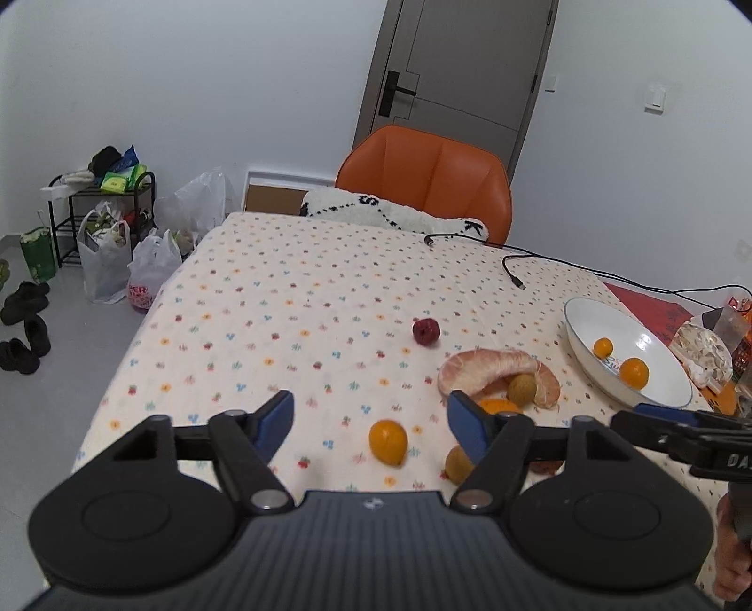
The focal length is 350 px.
[INFO] the orange at column 387, row 438 width (mm): 23
[INFO] front-most of the small red fruit at column 426, row 332, the white plate at column 591, row 321: small red fruit
[INFO] camera-to-orange at column 387, row 438 distance (mm): 197
